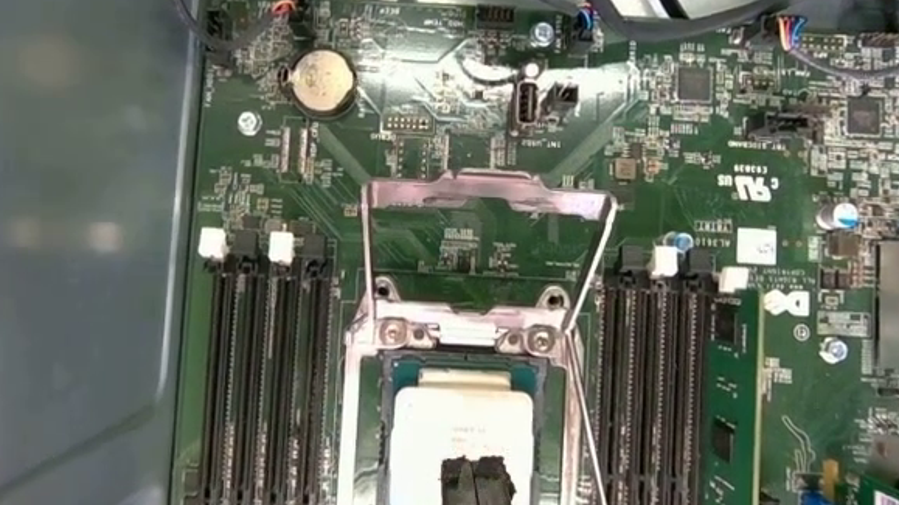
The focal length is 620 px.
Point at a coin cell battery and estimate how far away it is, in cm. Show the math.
Location: (322, 81)
Edges: (300, 54), (345, 112)
Apparent size = sqrt((345 - 300)^2 + (112 - 54)^2) = 73 px
True size ≈ 2.3 cm
Distance from the camera = focal length * true size / apparent size = 620 * 2.3 / 73 = 19.5 cm
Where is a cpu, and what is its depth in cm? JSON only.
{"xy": [461, 414], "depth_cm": 18.8}
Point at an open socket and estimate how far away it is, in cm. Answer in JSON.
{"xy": [364, 446], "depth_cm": 19.3}
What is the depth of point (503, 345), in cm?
19.3
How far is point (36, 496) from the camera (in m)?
0.13
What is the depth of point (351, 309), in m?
0.20
